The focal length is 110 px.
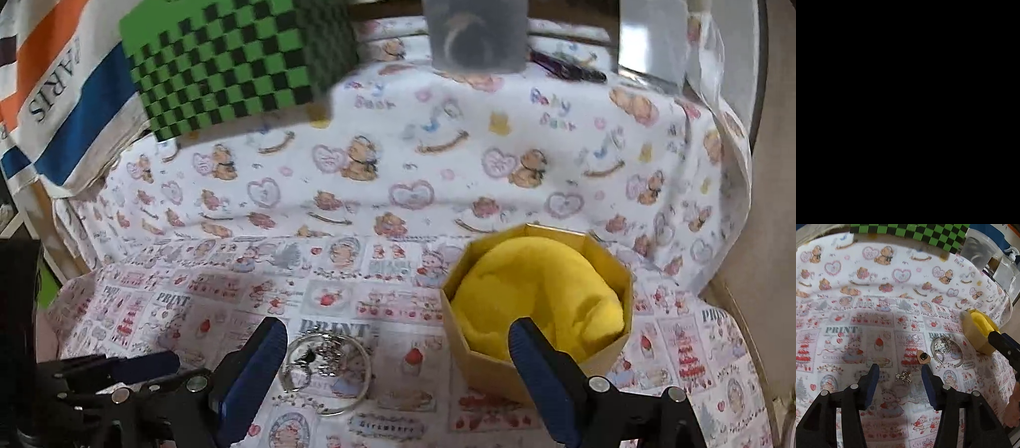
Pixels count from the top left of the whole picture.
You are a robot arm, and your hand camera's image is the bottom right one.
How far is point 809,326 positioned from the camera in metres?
0.125

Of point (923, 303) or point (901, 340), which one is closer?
point (901, 340)

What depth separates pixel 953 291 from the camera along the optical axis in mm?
228

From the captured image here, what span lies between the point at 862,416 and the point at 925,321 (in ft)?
0.624

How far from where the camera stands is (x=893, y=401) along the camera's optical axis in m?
0.109

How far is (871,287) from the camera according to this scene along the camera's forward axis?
0.191m

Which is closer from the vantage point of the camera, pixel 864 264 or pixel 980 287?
pixel 864 264

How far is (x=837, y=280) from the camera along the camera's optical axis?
0.488ft

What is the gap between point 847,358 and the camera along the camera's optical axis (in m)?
0.120

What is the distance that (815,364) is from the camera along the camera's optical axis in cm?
10.0

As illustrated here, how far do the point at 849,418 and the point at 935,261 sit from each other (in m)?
0.239

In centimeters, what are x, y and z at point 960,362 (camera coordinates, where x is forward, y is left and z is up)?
(17.7, -10.0, -4.7)

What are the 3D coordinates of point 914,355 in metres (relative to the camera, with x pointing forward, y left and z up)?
(0.157, -0.009, -0.030)

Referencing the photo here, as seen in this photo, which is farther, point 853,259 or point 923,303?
point 923,303

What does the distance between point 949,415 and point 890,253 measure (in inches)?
8.41

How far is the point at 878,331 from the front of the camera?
0.519 ft

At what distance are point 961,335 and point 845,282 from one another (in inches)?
10.67
